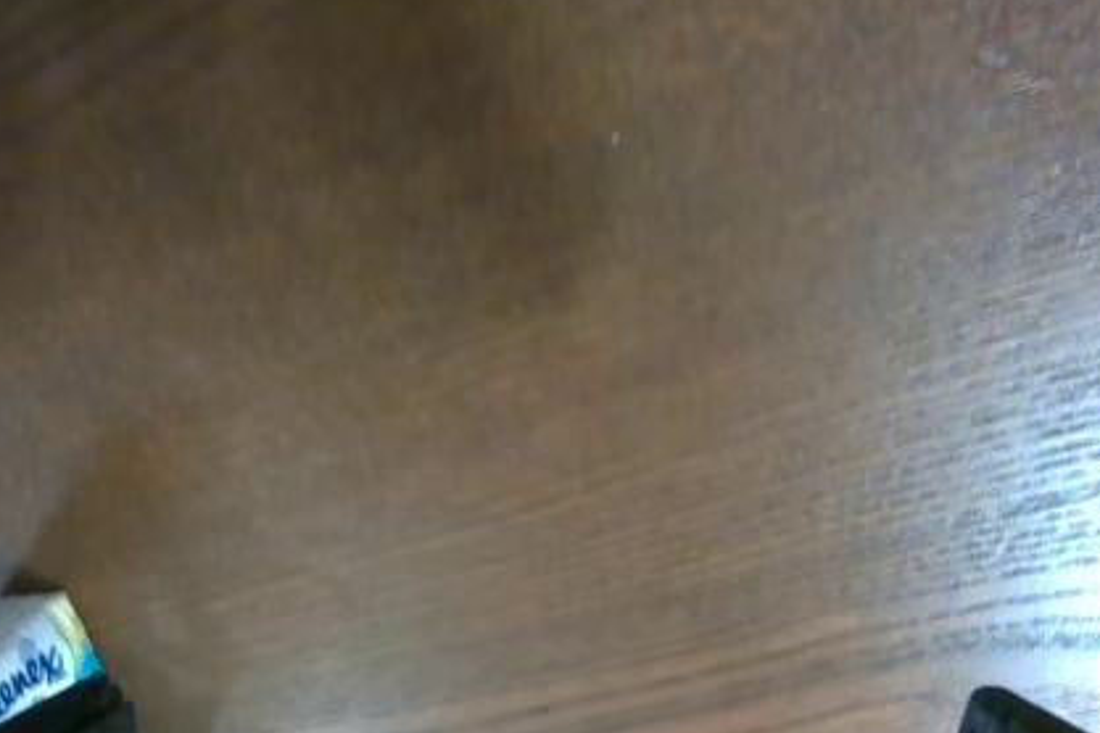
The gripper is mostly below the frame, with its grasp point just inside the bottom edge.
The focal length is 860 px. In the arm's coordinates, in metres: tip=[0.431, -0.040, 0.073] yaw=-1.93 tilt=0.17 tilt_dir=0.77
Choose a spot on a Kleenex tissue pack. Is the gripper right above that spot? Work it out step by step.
Kleenex tissue pack: pixel (11, 657)
Where the gripper would land: (603, 453)
Error right in the picture ≈ -0.127 m
Error up in the picture ≈ -0.050 m
Picture right, in the arm's axes = (cos(yaw), sin(yaw)) = (cos(-1.93), sin(-1.93)) = (-0.352, -0.936)
Picture up, in the arm's axes = (-sin(yaw), cos(yaw)) = (0.936, -0.352)
Move = error right · picture right + error up · picture up = -0.127 · (-0.352, -0.936) + (-0.050) · (0.936, -0.352) = (-0.002, 0.136) m
New position = tip + move = (0.431, -0.040) + (-0.002, 0.136) = (0.429, 0.096) m
Length of the move = √((-0.002)² + 0.136²) = 0.136 m
Lined up (within 0.02 m)? 0.136 ≥ 0.02, so no
